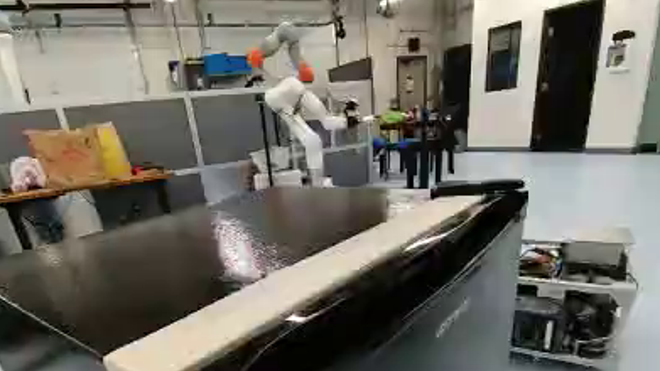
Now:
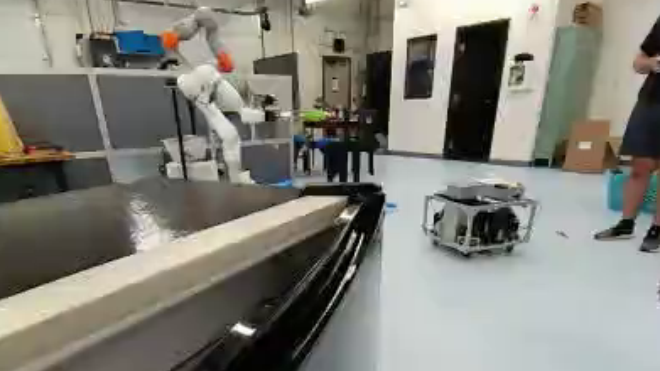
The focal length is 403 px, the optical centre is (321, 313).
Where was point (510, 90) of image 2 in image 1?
[608, 72]
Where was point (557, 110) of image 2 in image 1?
out of view
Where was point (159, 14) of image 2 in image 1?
[240, 35]
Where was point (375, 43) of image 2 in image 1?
[452, 37]
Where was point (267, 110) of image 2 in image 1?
[349, 116]
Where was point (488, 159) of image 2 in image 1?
[584, 148]
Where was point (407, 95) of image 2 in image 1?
[489, 88]
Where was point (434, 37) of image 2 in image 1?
[518, 25]
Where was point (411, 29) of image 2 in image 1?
[492, 19]
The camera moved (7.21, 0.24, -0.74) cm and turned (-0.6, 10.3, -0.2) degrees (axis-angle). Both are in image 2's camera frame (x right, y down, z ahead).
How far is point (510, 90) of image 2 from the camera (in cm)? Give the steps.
Match in image 1: (608, 72)
Lens distortion: small
Corrected for the turn = (608, 72) rotated by (0.6, -10.3, 0.2) degrees = (512, 92)
Shift in x = 512 − 510 = 2 px, too small to triangulate
Estimated depth ≈ 632.6 cm
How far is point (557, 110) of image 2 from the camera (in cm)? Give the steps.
Match in image 1: out of view, so can't triangulate
Estimated depth ≈ 596.2 cm
